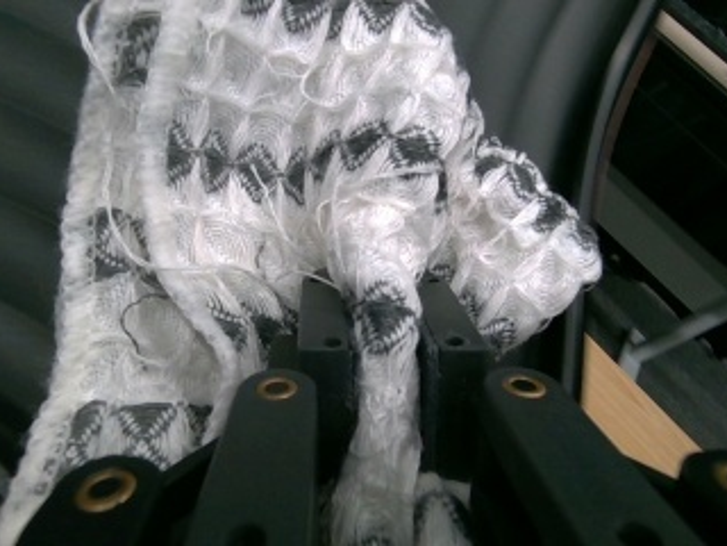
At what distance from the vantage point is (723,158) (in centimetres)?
132.9

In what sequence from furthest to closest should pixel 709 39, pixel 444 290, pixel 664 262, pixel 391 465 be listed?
pixel 664 262 > pixel 709 39 > pixel 444 290 > pixel 391 465

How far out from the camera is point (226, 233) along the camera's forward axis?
11.0 centimetres

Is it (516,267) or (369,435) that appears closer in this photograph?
(369,435)

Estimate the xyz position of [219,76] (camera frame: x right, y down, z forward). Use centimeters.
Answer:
(-3.3, -4.5, 11.1)

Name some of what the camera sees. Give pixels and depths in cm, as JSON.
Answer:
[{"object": "cloth", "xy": [301, 171], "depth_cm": 11.2}]

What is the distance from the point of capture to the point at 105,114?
124mm

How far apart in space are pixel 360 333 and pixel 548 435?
3.4 cm

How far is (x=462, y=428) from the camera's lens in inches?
3.20

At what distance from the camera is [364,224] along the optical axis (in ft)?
0.31

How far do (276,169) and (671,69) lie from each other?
0.99m

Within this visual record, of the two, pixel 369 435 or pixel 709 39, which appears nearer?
pixel 369 435

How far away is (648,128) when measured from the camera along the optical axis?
1.45 m

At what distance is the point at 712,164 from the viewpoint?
1.41 meters

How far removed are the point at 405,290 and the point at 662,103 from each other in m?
1.59

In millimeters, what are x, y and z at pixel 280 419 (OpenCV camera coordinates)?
(-11, 19, 65)

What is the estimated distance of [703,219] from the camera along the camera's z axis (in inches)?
58.35
